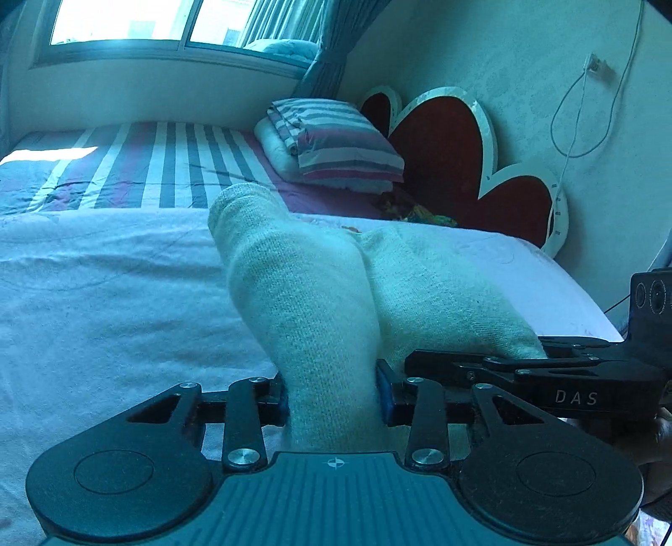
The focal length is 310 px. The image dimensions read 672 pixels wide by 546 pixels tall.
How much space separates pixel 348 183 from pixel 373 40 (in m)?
1.110

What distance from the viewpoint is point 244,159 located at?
1291 millimetres

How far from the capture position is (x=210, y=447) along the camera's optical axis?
6.01 inches

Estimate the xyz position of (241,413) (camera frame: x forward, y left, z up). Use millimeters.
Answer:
(85, 28, -36)

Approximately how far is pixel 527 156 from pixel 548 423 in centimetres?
138.1

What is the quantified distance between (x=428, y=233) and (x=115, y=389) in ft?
1.669

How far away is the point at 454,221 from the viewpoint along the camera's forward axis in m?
1.323

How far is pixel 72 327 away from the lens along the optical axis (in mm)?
175

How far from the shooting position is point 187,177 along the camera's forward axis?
1.004m

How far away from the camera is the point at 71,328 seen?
0.174m

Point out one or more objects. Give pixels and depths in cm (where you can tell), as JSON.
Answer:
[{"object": "folded striped quilt", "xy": [336, 143], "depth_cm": 118.6}, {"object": "cable", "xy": [580, 105]}, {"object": "striped bedspread", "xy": [167, 168], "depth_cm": 101.3}, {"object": "red heart-shaped headboard", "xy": [441, 156], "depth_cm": 135.5}, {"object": "cream knitted garment", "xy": [306, 286], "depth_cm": 13.7}]

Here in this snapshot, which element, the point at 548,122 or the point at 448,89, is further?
the point at 448,89

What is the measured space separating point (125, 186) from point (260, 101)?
1096mm

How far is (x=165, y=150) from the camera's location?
1.136 meters

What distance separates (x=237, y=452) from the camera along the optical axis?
6.3 cm

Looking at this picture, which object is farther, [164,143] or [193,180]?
[164,143]

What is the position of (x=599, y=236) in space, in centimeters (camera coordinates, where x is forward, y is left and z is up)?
(83.0, -97.1, 19.9)

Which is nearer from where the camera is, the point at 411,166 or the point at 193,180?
the point at 193,180
